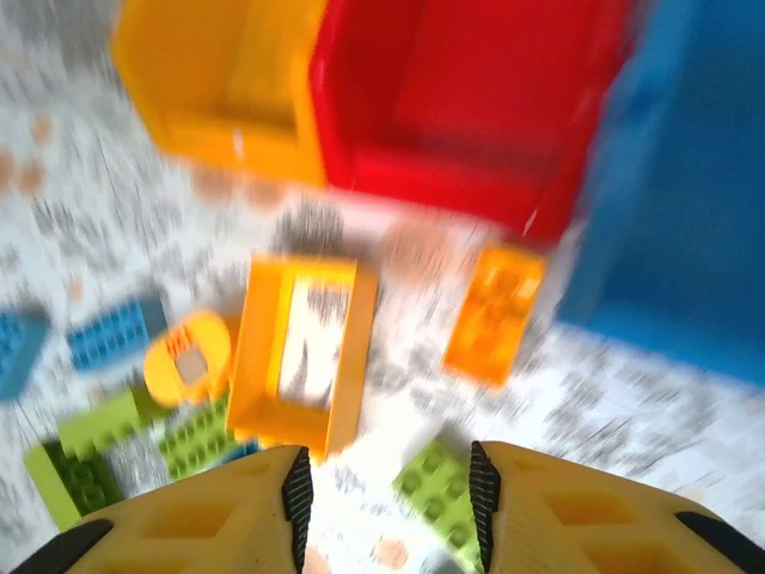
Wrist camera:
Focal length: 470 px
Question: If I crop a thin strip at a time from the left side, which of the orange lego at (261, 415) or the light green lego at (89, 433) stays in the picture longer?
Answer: the orange lego

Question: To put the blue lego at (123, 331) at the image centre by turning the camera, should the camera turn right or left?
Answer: left

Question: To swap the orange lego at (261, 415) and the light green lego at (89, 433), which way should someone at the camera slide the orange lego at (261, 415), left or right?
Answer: left

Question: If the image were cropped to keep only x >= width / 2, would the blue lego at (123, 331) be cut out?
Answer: yes

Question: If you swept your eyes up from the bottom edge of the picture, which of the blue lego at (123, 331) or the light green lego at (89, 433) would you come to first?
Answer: the light green lego

